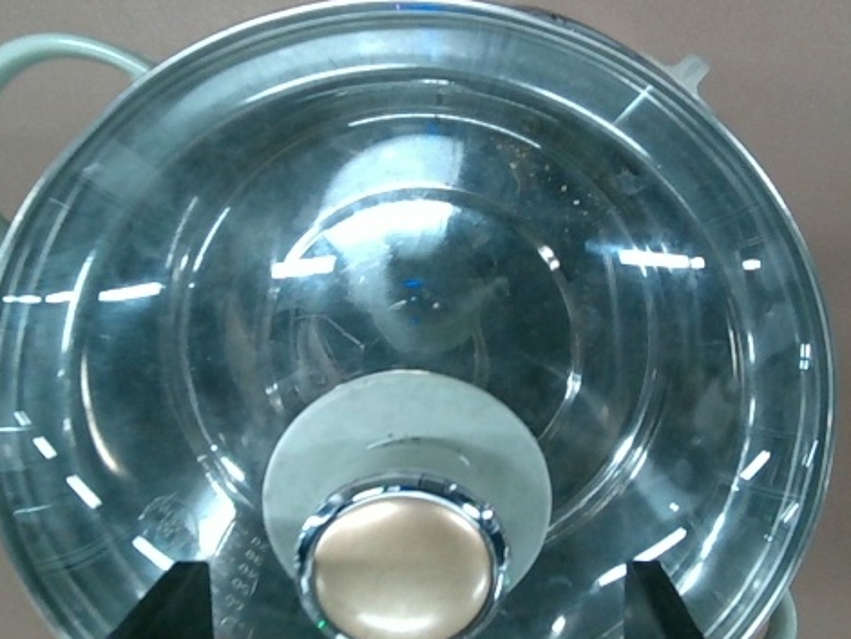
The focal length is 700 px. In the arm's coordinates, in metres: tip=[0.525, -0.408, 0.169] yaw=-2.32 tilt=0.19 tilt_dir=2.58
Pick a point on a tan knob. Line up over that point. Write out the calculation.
Tan knob: at (404, 565)
Where the gripper would land: (419, 575)
Gap right in the image ≈ -0.002 m
Gap up in the image ≈ 0.014 m
Image right, in the arm's axes = (cos(yaw), sin(yaw)) = (cos(-2.32), sin(-2.32)) = (-0.681, -0.732)
Image up, in the arm's axes = (-sin(yaw), cos(yaw)) = (0.732, -0.681)
Move = gap right × image right + gap up × image up = -0.002 × (-0.681, -0.732) + 0.014 × (0.732, -0.681) = (0.012, -0.008) m
New position = tip + move = (0.525, -0.408) + (0.012, -0.008) = (0.537, -0.416) m
Length of the move = √(0.012² + (-0.008)²) = 0.014 m
Lined up before the move (within 0.02 m)? 0.014 < 0.02, so yes
